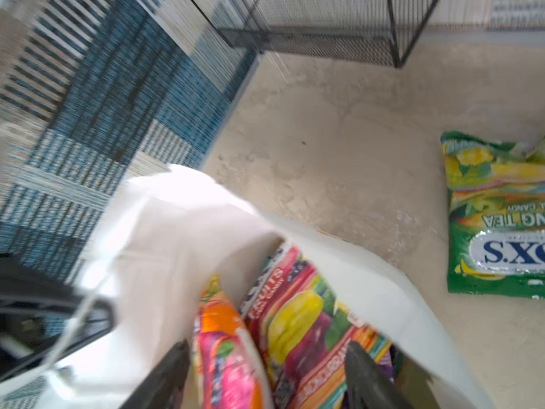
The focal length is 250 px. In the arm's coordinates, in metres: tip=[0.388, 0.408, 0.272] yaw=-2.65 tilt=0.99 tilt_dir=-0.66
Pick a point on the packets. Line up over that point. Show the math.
Packets: at (298, 329)
Going straight down, the gripper lands at: (322, 348)
Error right in the image ≈ -0.016 m
Error up in the image ≈ 0.011 m
Image right, in the arm's axes = (cos(yaw), sin(yaw)) = (cos(-2.65), sin(-2.65)) = (-0.882, -0.472)
Image up, in the arm's axes = (-sin(yaw), cos(yaw)) = (0.472, -0.882)
Move = error right · image right + error up · image up = -0.016 · (-0.882, -0.472) + 0.011 · (0.472, -0.882) = (0.019, -0.002) m
New position = tip + move = (0.388, 0.408) + (0.019, -0.002) = (0.407, 0.406) m
Length of the move = √(0.019² + (-0.002)²) = 0.019 m
Lined up already (within 0.02 m)? 0.019 < 0.02, so yes
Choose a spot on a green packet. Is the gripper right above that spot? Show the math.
Green packet: at (527, 217)
Going straight down, the gripper lands at: (322, 348)
Error right in the image ≈ 0.153 m
Error up in the image ≈ 0.096 m
Image right, in the arm's axes = (cos(yaw), sin(yaw)) = (cos(-2.65), sin(-2.65)) = (-0.882, -0.472)
Image up, in the arm's axes = (-sin(yaw), cos(yaw)) = (0.472, -0.882)
Move = error right · image right + error up · image up = 0.153 · (-0.882, -0.472) + 0.096 · (0.472, -0.882) = (-0.090, -0.157) m
New position = tip + move = (0.388, 0.408) + (-0.090, -0.157) = (0.298, 0.251) m
Length of the move = √((-0.090)² + (-0.157)²) = 0.181 m
Lined up (within 0.02 m)? 0.181 ≥ 0.02, so no
